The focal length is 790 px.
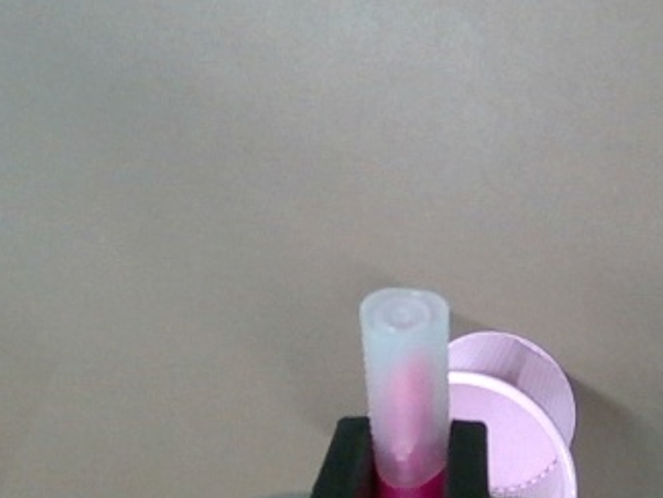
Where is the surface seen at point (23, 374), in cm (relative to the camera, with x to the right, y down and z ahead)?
(-17.2, 7.0, 48.7)

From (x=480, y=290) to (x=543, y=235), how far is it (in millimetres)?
42

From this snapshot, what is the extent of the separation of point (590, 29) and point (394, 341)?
0.907ft

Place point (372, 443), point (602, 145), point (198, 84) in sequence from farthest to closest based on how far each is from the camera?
point (198, 84) → point (602, 145) → point (372, 443)

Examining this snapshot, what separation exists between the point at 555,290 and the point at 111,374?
9.88 inches

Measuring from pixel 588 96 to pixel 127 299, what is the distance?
271 mm

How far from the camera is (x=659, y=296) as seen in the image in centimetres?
36.2

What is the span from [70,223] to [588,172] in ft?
0.937

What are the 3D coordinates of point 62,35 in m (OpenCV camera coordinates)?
(-0.147, -0.119, 0.458)

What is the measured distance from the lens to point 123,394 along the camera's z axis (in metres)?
0.467

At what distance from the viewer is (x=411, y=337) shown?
0.456 feet

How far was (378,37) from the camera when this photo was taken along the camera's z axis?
39.7cm

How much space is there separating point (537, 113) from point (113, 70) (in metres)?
0.233

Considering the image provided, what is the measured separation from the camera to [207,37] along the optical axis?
16.89 inches

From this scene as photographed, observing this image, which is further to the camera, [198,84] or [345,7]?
[198,84]

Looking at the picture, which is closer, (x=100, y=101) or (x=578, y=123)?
(x=578, y=123)

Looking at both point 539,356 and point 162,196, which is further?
point 162,196

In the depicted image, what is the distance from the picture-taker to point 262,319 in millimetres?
434

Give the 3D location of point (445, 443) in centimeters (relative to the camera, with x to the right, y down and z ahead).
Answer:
(2.2, 3.8, 15.4)

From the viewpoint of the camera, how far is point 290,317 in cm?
42.8

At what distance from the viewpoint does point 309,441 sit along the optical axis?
43.1cm

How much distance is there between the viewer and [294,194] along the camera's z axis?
1.381 ft

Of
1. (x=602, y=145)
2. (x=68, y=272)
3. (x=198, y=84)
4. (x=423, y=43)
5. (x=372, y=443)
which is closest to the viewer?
(x=372, y=443)
